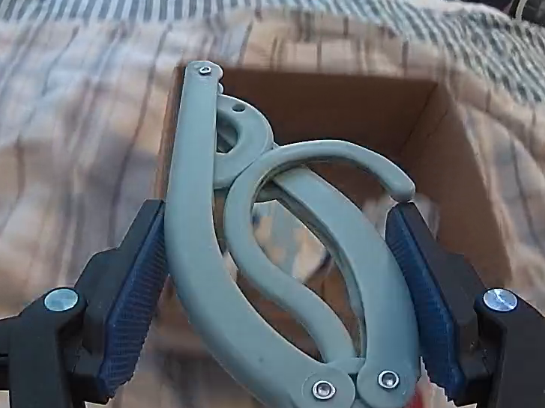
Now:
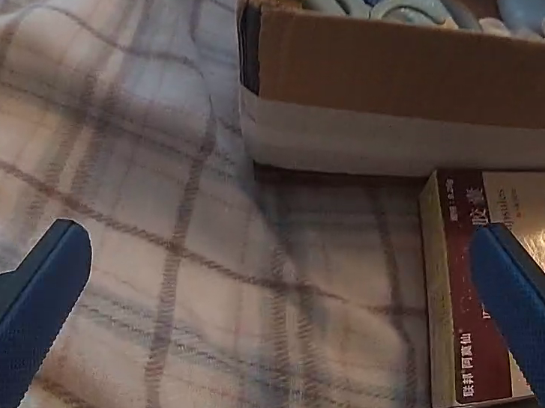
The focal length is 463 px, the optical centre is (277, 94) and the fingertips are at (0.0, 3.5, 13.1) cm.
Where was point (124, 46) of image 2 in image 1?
[66, 269]
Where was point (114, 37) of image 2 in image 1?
[56, 260]
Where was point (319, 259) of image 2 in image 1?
out of view
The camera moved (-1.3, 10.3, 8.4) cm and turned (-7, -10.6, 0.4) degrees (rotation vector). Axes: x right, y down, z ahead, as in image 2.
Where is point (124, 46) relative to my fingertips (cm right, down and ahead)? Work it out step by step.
Match in image 1: (66, 269)
Lens distortion: too large to triangulate
Depth by eye: about 21.0 cm
Right of the camera: about -7.3 cm
Down from the camera: about -2.2 cm
Offset = (right, down, depth) - fingertips = (-7.3, -2.2, 21.0) - (0.0, 3.5, 13.1) = (-7.3, -5.7, 7.9) cm
Between the fingers? no
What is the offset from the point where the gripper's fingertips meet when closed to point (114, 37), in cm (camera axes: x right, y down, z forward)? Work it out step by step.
Match in image 1: (56, 260)
Lens distortion: too large to triangulate
Depth by eye: about 21.1 cm
Right of the camera: about -7.8 cm
Down from the camera: about -2.7 cm
Offset = (right, down, depth) - fingertips = (-7.8, -2.7, 21.1) - (0.0, 3.5, 13.1) = (-7.8, -6.2, 8.0) cm
Between the fingers? no
